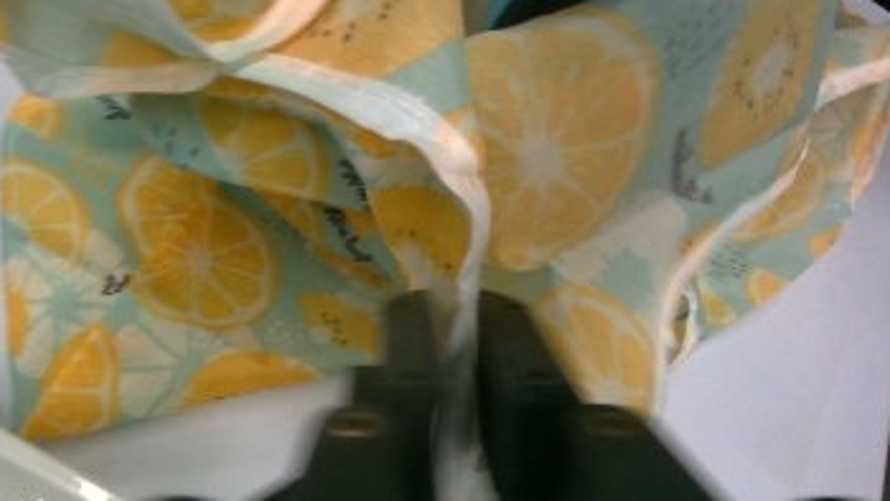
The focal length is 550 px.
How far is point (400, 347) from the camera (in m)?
0.09
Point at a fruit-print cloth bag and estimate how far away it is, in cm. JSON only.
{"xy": [286, 158], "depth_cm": 10.7}
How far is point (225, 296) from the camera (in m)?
0.16
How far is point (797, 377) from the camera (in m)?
0.23
